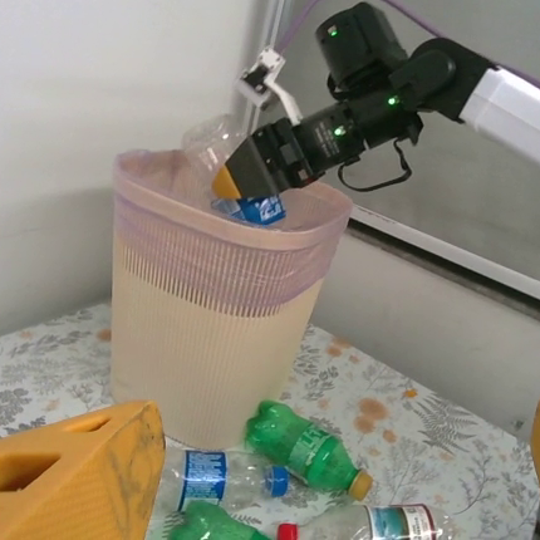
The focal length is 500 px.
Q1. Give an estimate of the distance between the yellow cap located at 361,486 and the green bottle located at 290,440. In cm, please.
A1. ~9.4 centimetres

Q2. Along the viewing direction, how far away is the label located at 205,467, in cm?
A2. Depth: 49.7 centimetres.

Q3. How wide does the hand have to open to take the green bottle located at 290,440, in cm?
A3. My estimate is 5.6 centimetres.

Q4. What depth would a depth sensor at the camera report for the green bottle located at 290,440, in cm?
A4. Around 57.3 centimetres.

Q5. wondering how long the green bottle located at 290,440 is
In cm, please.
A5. Roughly 15.8 centimetres at its longest.

